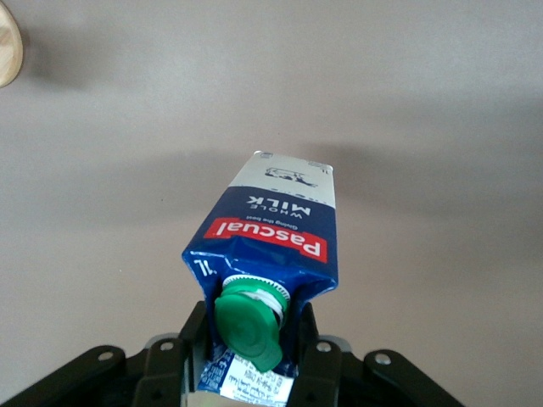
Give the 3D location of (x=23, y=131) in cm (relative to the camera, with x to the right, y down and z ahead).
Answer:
(-37.7, -11.4, 48.9)

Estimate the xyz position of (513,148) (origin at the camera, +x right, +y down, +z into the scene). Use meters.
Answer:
(0.331, -0.081, 0.450)

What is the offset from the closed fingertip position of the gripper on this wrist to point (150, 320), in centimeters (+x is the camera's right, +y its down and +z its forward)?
(-21.3, 14.4, 42.7)

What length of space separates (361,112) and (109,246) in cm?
45.0

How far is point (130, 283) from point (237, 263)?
0.504 meters

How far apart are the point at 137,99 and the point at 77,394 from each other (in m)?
0.446

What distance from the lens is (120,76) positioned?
0.454 m

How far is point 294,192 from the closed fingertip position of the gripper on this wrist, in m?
0.082

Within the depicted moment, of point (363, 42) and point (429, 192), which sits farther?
point (429, 192)

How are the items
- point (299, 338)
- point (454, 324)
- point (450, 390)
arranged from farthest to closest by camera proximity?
point (450, 390) > point (454, 324) > point (299, 338)

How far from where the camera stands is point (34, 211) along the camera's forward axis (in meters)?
0.533

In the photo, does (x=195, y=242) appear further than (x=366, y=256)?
No

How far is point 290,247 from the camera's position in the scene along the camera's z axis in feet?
0.481

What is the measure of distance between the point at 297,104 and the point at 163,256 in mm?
324

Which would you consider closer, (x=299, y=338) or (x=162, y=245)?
(x=299, y=338)

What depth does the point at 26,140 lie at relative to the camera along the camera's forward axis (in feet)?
1.619

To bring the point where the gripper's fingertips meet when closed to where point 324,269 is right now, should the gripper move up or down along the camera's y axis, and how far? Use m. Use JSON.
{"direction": "up", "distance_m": 0.036}

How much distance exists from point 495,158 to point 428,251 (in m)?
0.162

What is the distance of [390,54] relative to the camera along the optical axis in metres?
0.422

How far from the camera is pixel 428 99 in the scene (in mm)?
437

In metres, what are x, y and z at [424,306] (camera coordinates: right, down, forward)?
(0.250, 0.165, 0.543)

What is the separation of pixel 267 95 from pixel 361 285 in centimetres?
33.1

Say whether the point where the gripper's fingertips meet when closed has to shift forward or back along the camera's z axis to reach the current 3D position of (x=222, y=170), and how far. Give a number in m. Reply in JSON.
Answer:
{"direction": "forward", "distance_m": 0.324}

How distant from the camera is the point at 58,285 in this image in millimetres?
579

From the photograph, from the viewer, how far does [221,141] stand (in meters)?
0.474

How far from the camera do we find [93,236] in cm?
54.1

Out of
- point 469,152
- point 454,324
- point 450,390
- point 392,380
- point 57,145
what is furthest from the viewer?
point 450,390
